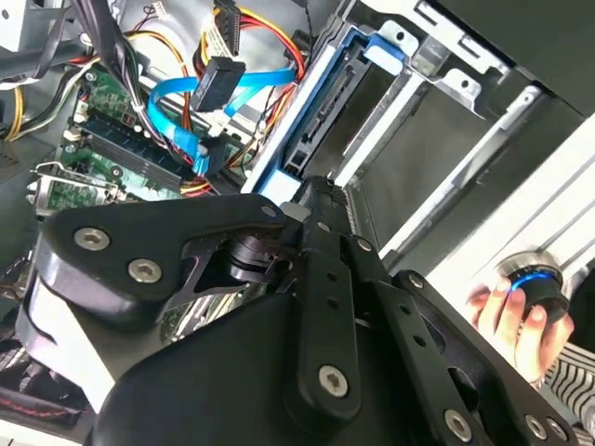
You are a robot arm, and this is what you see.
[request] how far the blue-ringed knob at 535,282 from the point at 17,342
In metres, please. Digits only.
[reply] 0.498
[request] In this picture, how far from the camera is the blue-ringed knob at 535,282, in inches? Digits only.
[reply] 14.7
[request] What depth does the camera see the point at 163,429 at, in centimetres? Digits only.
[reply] 5.1
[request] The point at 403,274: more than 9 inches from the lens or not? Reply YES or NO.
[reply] NO
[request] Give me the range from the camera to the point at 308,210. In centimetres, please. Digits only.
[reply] 13.1
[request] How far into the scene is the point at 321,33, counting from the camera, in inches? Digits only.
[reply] 10.1
